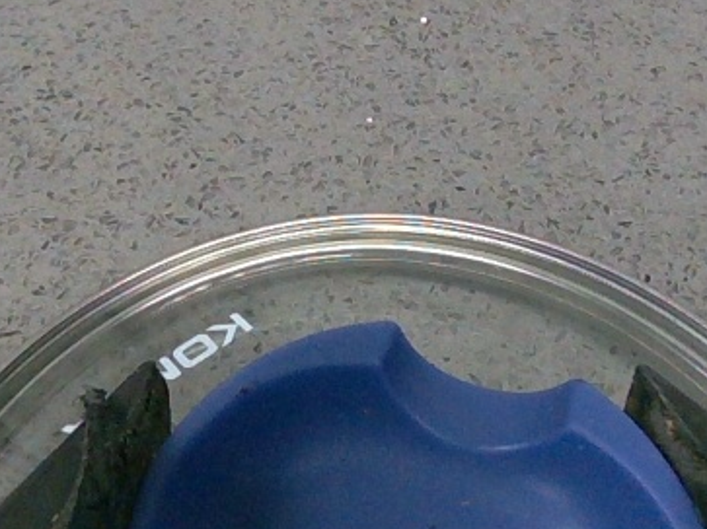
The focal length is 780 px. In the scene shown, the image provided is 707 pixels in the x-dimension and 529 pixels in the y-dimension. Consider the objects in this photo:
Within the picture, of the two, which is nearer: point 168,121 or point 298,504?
point 298,504

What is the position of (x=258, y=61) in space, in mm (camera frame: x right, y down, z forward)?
(-27, -57, 217)

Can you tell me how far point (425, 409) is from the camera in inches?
3.39

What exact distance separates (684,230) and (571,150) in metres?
0.034

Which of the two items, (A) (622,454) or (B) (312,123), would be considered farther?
(B) (312,123)

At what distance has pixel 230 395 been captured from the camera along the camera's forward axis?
0.270 ft

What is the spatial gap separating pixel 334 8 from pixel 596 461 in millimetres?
182

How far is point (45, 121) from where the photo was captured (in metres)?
0.202

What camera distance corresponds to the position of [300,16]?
22.9 centimetres

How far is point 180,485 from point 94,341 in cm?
7.3

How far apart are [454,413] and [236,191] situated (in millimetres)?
114

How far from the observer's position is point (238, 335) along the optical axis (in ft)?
0.515

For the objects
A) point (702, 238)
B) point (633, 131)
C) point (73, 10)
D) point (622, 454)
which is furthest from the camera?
point (73, 10)

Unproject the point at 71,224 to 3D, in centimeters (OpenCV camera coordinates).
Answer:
(-6.7, -0.9, 18.1)

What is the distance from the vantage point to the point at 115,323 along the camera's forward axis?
147 mm

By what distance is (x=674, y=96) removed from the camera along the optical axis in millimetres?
212

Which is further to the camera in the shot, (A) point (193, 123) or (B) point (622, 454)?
(A) point (193, 123)

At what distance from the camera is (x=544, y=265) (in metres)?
0.166

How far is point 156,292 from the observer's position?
15.4 cm

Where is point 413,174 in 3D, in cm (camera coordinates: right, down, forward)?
(1.5, -2.2, 19.3)

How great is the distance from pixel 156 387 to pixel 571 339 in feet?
0.320

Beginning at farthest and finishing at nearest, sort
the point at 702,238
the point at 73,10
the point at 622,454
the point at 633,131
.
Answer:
the point at 73,10
the point at 633,131
the point at 702,238
the point at 622,454

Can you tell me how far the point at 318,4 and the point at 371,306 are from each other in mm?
111
